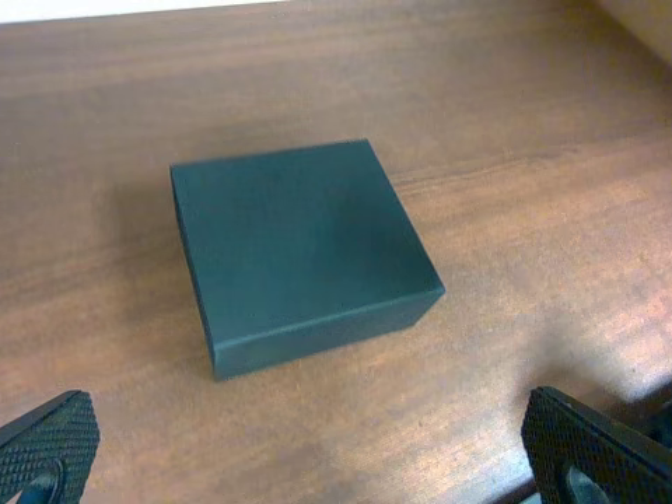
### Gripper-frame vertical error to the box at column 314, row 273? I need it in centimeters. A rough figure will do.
11 cm down

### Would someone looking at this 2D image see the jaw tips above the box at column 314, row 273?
No

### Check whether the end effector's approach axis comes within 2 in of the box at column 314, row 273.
No

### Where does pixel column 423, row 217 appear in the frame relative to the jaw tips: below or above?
Above

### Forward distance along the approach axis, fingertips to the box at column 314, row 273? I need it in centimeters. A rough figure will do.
Around 26 cm

